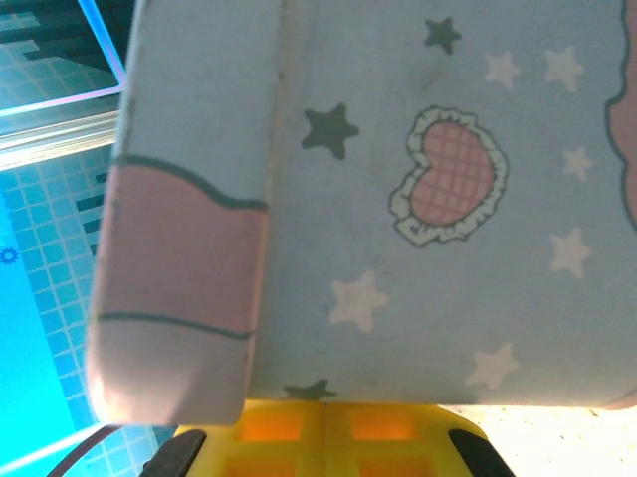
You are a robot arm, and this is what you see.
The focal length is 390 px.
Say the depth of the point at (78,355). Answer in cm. 65.9cm
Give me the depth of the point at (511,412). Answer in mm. 180mm
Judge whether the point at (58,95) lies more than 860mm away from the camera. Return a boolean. False
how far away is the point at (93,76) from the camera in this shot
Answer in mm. 603mm
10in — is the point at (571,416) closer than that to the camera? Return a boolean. True
